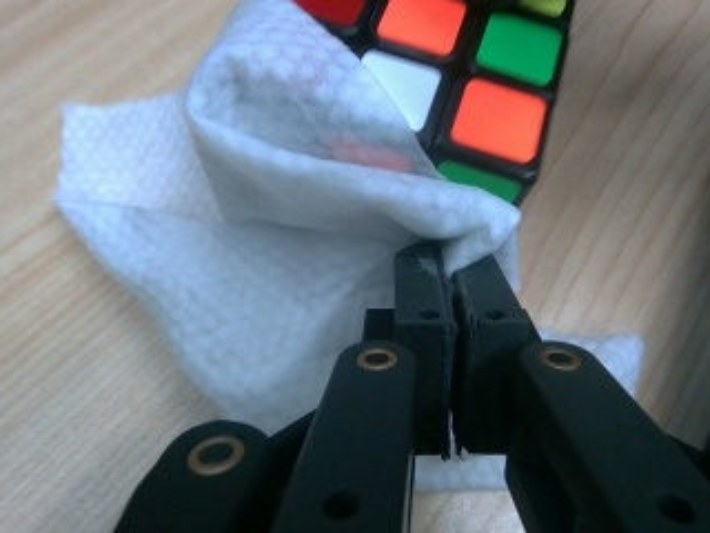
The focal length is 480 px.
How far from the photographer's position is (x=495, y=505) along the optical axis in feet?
0.35

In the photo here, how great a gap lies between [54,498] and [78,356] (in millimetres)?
31

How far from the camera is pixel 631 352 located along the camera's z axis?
12.3cm

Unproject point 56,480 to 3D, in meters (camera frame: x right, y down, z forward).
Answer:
(-0.065, 0.047, 0.111)

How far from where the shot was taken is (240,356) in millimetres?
104

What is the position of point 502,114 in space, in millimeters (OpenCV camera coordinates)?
(28, -29, 89)

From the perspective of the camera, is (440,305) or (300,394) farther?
(300,394)

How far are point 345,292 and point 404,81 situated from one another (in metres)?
0.04

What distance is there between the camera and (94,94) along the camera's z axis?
15.1cm

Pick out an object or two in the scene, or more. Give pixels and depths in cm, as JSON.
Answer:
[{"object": "wipe", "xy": [258, 256], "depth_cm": 10.9}]

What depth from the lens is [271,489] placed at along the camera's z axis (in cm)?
5.9

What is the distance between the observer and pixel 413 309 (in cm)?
7.3

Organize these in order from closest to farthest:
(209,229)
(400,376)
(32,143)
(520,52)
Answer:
(400,376), (520,52), (209,229), (32,143)

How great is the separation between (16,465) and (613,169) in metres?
0.18

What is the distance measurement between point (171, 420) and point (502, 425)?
0.259 feet

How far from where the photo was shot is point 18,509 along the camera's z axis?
109mm

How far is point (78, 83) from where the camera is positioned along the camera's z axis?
0.15 m

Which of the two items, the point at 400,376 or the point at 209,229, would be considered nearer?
the point at 400,376
